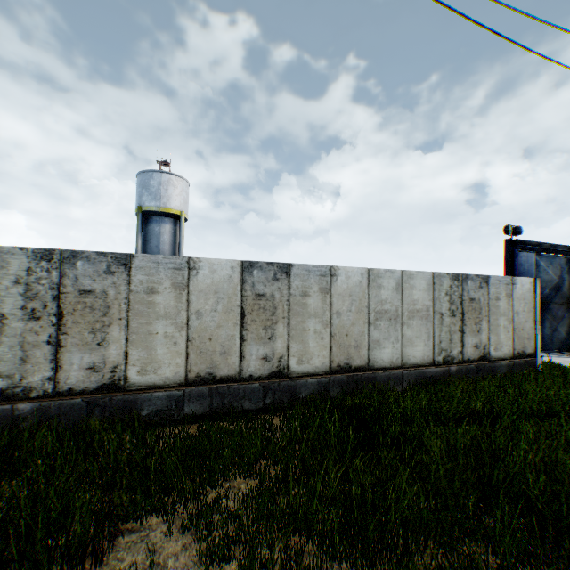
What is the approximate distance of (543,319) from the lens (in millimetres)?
16062

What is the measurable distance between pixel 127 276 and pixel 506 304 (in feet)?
39.3

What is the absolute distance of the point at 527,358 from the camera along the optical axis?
410 inches

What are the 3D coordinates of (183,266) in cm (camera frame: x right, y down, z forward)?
(-232, -42, 654)

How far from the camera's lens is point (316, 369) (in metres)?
7.58

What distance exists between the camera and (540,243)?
16625 mm

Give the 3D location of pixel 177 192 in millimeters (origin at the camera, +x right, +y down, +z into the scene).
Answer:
(-8773, -7535, 23297)

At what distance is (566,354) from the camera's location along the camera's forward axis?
16109 mm

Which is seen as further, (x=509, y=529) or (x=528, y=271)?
(x=528, y=271)

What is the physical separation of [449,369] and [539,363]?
4290mm

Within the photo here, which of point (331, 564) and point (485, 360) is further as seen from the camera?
point (485, 360)

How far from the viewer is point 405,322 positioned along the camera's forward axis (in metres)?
8.61

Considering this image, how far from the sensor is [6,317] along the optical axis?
5.44m

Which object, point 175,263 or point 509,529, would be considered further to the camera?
point 175,263

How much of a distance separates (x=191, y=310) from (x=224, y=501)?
384 cm

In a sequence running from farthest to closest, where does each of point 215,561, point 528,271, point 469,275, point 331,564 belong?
point 528,271 → point 469,275 → point 215,561 → point 331,564

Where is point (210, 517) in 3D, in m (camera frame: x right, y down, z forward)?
(-0.92, 2.88, 3.53)

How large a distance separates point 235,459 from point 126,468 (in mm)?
1663

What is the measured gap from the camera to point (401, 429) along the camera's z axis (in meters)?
5.28

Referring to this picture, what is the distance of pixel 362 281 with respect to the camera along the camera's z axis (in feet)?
26.7

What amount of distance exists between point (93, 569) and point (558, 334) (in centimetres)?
2231

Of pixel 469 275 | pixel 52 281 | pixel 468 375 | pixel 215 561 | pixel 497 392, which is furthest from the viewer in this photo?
pixel 469 275

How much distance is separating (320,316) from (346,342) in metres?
1.08
